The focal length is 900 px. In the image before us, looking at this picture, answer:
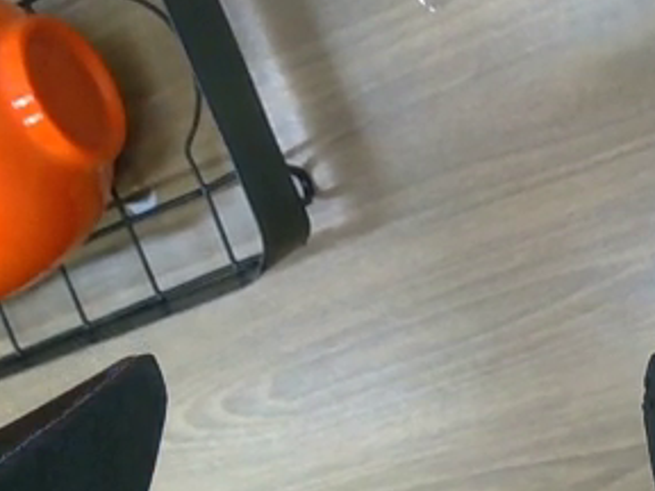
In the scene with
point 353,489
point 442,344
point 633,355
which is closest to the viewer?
point 633,355

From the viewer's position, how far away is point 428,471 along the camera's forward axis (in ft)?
1.235

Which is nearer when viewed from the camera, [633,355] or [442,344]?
[633,355]

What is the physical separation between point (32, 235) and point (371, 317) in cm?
13.4

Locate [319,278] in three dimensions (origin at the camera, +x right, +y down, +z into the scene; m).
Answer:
(-0.002, 0.014, 0.370)

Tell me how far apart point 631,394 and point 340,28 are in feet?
0.600

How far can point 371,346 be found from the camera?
14.59 inches

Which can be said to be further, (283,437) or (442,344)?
(283,437)

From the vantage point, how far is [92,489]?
0.124 meters

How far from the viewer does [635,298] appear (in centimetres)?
33.4

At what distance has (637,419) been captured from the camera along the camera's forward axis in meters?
0.344

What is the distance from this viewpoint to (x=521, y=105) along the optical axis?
13.01 inches

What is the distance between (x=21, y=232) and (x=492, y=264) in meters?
0.170

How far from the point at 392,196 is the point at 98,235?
0.122 meters

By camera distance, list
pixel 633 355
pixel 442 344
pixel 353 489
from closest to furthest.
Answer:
pixel 633 355
pixel 442 344
pixel 353 489

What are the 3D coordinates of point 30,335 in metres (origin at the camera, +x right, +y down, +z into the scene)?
(-0.131, 0.040, 0.417)

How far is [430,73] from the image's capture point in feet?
1.109

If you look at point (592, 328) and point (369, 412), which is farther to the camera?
point (369, 412)

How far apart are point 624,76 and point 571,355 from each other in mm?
111

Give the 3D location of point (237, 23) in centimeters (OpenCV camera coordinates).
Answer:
(-3.4, -8.6, 35.6)

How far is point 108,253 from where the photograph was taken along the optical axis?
39.5 centimetres

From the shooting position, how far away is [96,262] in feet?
1.306
